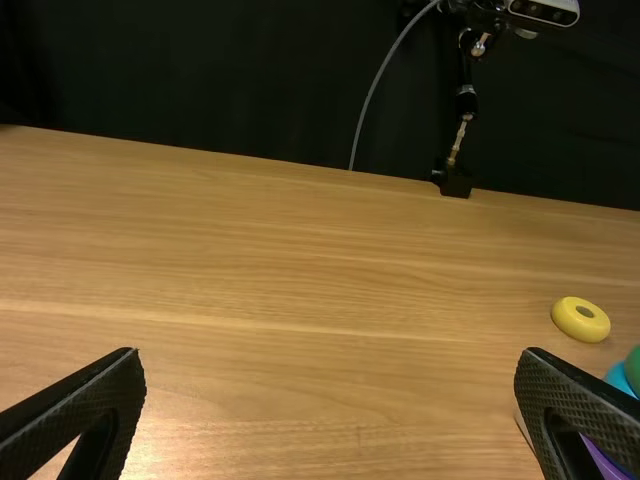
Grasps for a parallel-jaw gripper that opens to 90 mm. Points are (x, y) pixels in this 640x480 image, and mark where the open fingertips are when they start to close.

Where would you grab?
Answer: [[541, 303], [616, 347]]

